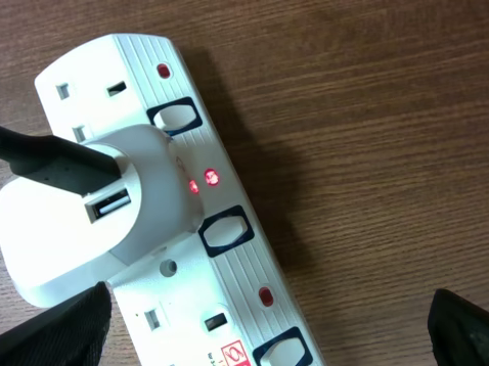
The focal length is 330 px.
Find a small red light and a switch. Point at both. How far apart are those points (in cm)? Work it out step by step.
Small red light: at (163, 67), depth ≈ 15.0 cm
Switch: at (228, 228), depth ≈ 13.6 cm
Gap in the image plane ≈ 7.8 cm
Depth gap = 15.0 − 13.6 = 1.4 cm
Total distance = √(gap in the image plane² + depth gap²) = √(7.8² + 1.4²) = 7.9 cm
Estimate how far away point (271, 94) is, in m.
0.16
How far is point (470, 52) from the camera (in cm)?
15.6
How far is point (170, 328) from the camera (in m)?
0.13
